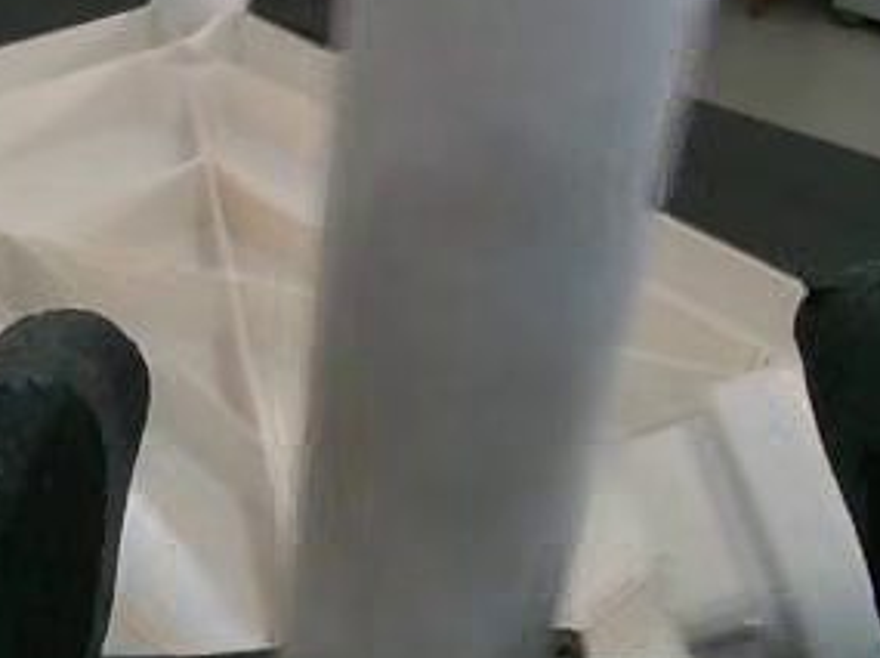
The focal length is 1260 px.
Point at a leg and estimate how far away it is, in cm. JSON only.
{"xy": [529, 72], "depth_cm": 9.1}
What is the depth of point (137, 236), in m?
0.49
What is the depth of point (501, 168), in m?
0.09
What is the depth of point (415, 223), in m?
0.10
